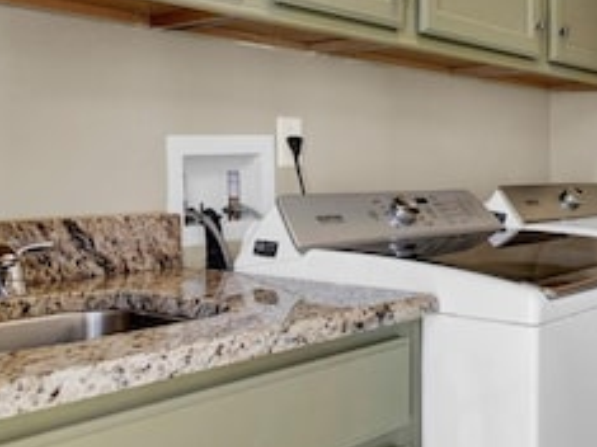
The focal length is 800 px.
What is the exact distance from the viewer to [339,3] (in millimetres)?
1567

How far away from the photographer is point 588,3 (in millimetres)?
2214

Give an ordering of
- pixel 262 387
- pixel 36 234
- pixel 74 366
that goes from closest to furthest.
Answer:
pixel 74 366 → pixel 262 387 → pixel 36 234

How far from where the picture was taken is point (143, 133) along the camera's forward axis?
1690mm

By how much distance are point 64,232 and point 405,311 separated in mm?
648

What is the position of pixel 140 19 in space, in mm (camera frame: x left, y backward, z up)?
(290, -1655, 401)

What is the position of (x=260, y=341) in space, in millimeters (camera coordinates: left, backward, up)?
(40, -1100, -151)

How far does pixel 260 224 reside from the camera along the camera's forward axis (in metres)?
1.72

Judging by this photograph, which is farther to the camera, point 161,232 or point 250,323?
point 161,232

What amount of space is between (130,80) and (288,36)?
334 millimetres

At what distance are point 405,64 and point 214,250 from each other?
2.48 feet

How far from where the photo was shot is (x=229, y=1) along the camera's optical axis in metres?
1.43

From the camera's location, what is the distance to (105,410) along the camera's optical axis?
996 mm

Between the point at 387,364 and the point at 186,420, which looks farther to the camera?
the point at 387,364

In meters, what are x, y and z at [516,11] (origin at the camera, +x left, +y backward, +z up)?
(-0.56, -1.96, 0.55)

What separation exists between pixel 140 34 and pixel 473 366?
0.93 m

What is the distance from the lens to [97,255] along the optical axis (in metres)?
1.62

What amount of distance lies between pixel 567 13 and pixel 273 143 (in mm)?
930

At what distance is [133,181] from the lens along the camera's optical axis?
168 centimetres

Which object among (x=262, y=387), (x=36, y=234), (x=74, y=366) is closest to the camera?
(x=74, y=366)

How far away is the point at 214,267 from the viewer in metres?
1.76

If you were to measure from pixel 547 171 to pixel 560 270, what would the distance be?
1408mm

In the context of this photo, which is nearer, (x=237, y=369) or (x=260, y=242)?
(x=237, y=369)
